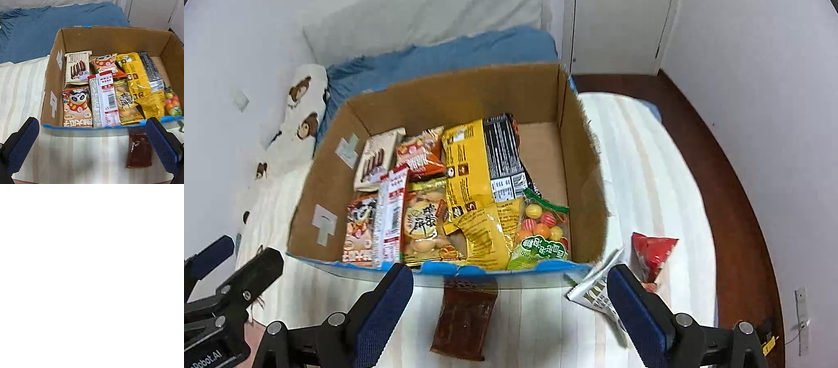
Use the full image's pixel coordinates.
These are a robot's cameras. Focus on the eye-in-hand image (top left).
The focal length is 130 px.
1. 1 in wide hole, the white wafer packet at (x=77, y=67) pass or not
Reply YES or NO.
NO
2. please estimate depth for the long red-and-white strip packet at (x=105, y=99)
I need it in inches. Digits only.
11.4
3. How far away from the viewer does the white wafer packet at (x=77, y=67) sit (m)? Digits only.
0.358
